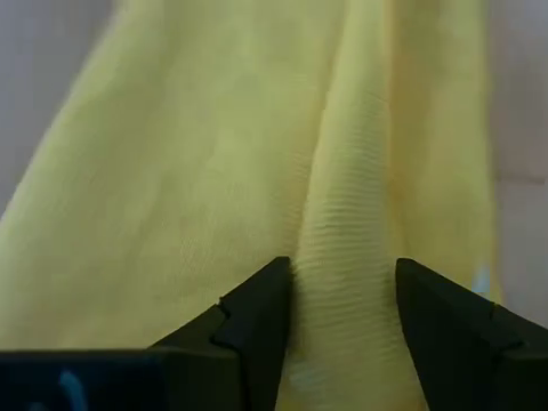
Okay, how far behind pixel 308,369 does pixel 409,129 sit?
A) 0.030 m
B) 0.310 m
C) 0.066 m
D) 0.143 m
A)
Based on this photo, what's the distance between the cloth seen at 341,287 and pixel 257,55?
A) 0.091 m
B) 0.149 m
A)
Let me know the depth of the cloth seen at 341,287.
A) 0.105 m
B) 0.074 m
A)
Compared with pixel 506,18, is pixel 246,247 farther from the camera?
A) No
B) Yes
A)
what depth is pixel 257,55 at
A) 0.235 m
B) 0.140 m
B)
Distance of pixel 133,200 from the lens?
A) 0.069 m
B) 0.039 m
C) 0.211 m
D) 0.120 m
D)
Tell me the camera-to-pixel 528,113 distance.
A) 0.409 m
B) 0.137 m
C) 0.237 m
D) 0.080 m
B)
